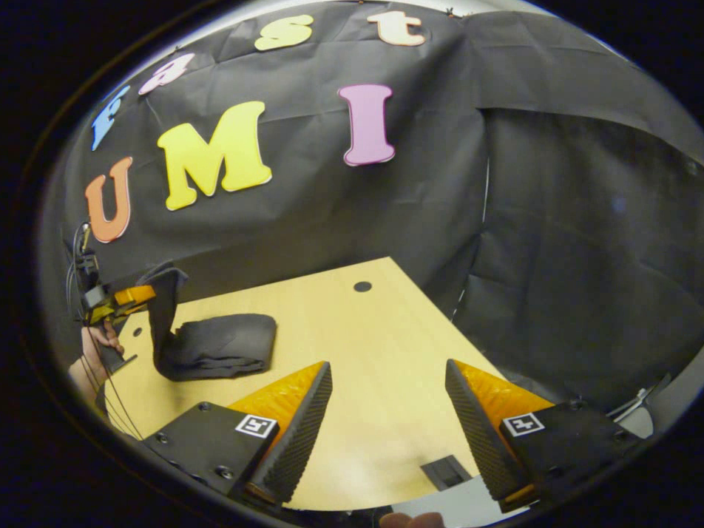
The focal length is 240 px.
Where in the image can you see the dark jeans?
(217,344)

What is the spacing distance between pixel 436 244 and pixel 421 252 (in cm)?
7.1

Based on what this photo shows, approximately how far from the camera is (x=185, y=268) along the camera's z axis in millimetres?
685

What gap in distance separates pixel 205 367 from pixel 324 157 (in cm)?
72.6

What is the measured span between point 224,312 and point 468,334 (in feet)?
3.79

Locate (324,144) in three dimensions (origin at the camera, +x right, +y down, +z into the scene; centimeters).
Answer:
(-9.6, -40.3, 62.6)

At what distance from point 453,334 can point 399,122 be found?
740 mm

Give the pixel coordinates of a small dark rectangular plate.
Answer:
(447,471)

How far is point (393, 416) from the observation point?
13.08 inches

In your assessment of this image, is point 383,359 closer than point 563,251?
Yes

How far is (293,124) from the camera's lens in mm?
573

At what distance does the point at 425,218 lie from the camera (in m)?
0.85

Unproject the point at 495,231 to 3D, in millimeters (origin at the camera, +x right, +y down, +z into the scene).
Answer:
(579, -155, 831)

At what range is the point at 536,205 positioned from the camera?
2.061 feet

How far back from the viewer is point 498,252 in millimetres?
852

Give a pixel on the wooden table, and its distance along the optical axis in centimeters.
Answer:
[372, 352], 48.6 centimeters

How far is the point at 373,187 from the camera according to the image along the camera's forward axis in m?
0.75

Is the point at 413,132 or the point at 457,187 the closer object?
the point at 413,132

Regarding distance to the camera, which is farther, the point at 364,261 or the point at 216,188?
the point at 364,261

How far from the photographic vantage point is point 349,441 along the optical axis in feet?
0.97
